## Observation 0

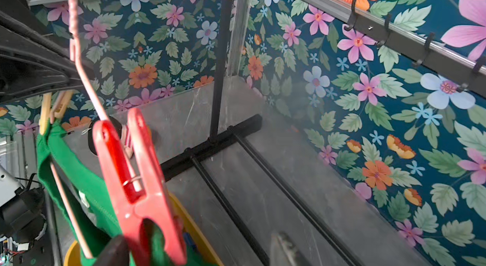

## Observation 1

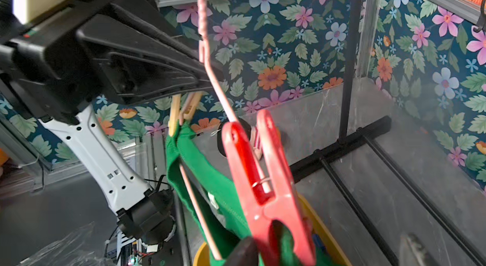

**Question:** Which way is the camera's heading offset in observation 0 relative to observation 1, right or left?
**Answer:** right

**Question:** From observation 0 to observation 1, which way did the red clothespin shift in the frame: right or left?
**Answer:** right

